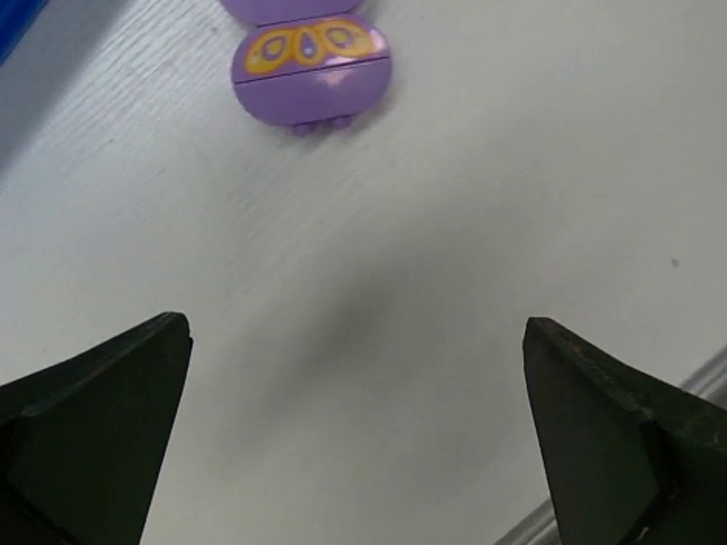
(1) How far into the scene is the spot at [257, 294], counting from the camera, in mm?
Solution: 289 mm.
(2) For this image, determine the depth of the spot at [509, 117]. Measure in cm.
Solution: Roughly 27.9 cm.
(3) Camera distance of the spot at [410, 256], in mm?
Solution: About 292 mm from the camera.
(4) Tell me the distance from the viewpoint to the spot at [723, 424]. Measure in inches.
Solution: That's 3.2 in.
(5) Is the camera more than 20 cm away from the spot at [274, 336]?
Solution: yes
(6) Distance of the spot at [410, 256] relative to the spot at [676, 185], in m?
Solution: Looks like 0.139 m.
